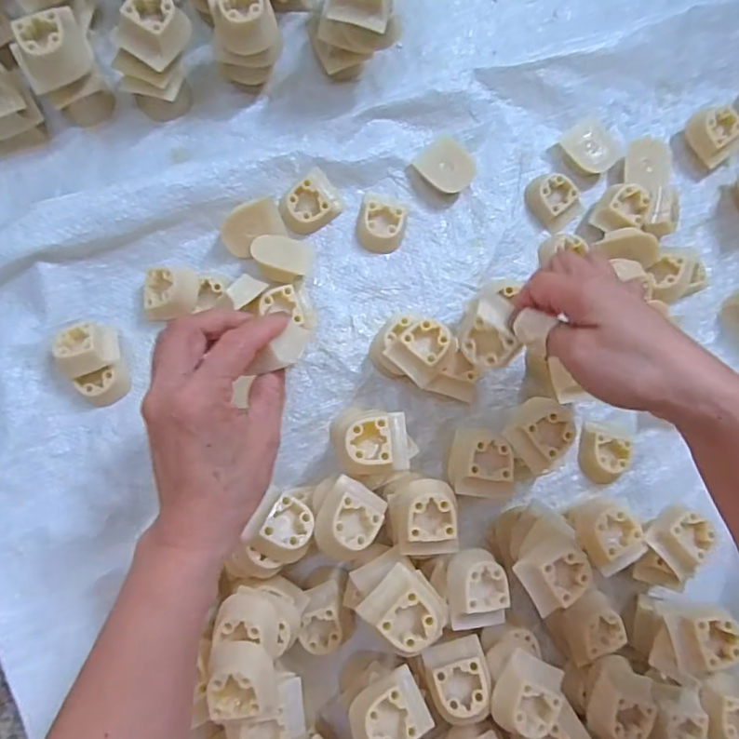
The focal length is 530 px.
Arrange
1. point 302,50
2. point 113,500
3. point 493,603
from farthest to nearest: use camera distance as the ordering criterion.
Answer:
point 302,50 → point 113,500 → point 493,603

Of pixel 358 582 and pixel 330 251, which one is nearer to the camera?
pixel 358 582

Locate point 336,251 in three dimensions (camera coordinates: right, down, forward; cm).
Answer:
(-2.6, -9.4, 42.3)

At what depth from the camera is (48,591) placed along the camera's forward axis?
36.6cm

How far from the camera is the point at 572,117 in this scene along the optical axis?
1.487 feet

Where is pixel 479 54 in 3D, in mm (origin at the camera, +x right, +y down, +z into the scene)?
(93, -267, 450)

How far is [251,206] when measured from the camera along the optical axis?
1.274 feet

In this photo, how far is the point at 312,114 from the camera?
0.430 m

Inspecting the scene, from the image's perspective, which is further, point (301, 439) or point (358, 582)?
point (301, 439)

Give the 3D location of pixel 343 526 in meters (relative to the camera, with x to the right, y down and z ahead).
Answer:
(-0.016, 0.099, 0.334)

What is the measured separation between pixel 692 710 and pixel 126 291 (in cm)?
50.4

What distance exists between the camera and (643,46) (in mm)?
442

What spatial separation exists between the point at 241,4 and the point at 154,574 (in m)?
0.372

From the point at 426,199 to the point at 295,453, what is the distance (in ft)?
0.755

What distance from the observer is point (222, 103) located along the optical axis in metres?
0.426

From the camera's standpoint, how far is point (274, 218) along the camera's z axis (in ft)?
1.327

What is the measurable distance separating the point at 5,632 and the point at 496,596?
32.7 centimetres

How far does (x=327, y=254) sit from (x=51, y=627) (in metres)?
0.333

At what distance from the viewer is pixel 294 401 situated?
1.320 feet

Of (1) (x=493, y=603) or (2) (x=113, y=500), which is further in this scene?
(2) (x=113, y=500)

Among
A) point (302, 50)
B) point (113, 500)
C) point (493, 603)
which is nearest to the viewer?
point (493, 603)

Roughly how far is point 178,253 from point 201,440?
213 millimetres

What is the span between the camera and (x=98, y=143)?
41.3 centimetres
